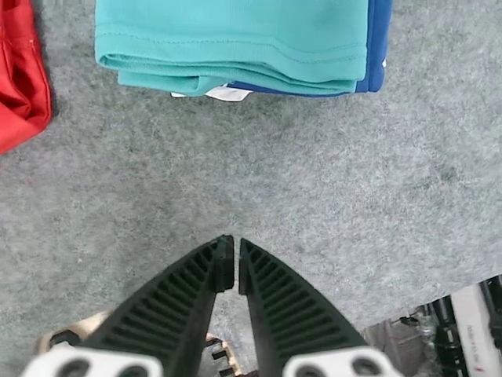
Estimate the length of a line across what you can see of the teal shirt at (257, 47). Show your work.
Real span ≈ 13.9 cm
Edge pixels: (95, 47), (365, 47)
Apparent span = 365 − 95 = 270 px
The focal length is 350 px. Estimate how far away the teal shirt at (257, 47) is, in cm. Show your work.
Depth = focal length × real span / apparent span = 350 × 13.9 / 270 = 18.0 cm
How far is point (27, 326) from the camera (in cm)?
25.4
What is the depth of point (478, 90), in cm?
27.1
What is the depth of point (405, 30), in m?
0.255
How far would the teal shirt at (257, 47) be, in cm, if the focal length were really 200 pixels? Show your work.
Depth = focal length × real span / apparent span = 200 × 13.9 / 270 = 10.3 cm
